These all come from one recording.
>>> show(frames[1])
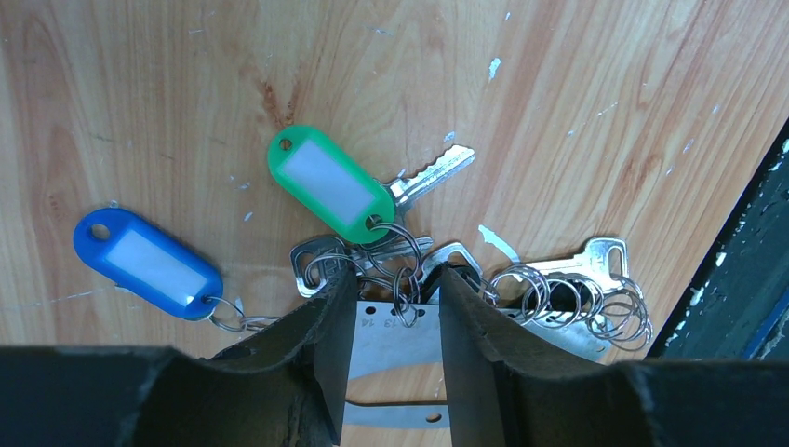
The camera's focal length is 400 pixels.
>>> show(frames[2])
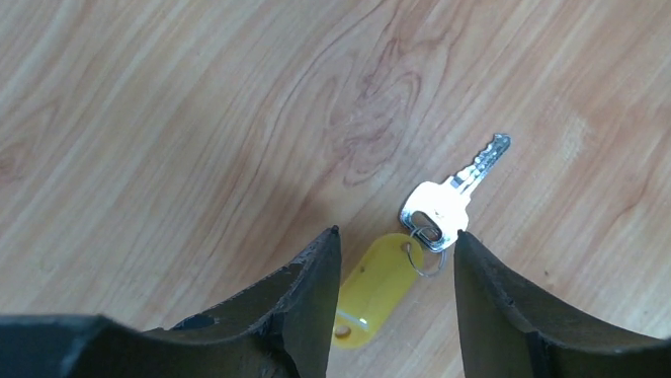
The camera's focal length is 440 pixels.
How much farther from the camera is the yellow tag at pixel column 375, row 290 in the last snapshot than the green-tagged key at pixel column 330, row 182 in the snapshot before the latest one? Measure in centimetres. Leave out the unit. 3.2
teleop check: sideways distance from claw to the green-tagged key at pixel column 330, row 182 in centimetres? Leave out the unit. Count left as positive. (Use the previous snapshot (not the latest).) 2.1
